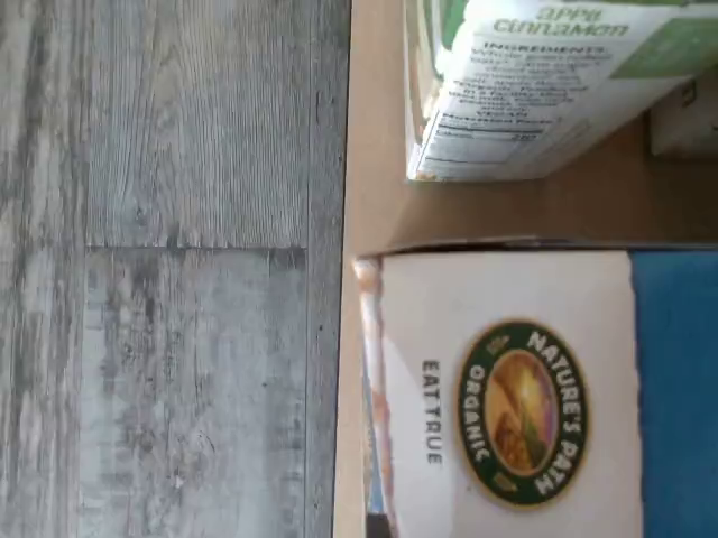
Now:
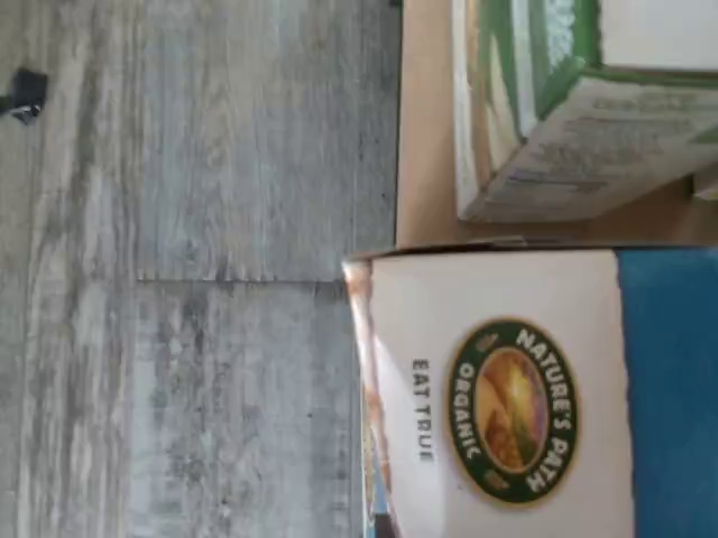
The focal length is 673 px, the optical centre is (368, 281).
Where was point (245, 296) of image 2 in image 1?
[197, 263]
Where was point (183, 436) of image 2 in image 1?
[134, 406]
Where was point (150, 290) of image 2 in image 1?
[99, 257]
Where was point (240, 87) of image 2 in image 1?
[192, 46]
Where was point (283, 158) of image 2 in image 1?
[236, 120]
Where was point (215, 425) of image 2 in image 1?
[167, 395]
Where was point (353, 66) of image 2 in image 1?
[310, 25]
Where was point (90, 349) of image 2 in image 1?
[38, 318]
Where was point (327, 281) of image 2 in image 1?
[282, 248]
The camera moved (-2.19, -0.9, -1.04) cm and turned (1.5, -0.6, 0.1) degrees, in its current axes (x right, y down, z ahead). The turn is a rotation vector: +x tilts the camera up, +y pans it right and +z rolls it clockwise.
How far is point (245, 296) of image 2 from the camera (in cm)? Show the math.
Same point in image 1: (197, 263)
Lens distortion: small
Without the rotation = (197, 263) rotated by (-1.5, 0.6, -0.1) degrees = (205, 281)
Parallax in x = 205 - 245 = -40 px
Pixels from centre = 205 - 368 = -163 px
Depth = (focal length * move right - pixels from centre * move ahead) / parallax = (673 * (-2.19) - (-163) * (-1.04)) / (-40) = (-1473.87 - 169.52) / (-40) = -1643.39 / (-40) = 41.1 cm
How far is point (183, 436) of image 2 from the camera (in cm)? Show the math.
Same point in image 1: (134, 406)
Lens distortion: small
Without the rotation = (134, 406) rotated by (-1.5, 0.6, -0.1) degrees = (141, 424)
Parallax in x = 141 - 183 = -42 px
Pixels from centre = 141 - 368 = -227 px
Depth = (focal length * move right - pixels from centre * move ahead) / parallax = (673 * (-2.19) - (-227) * (-1.04)) / (-42) = (-1473.87 - 236.08) / (-42) = -1709.95 / (-42) = 40.7 cm
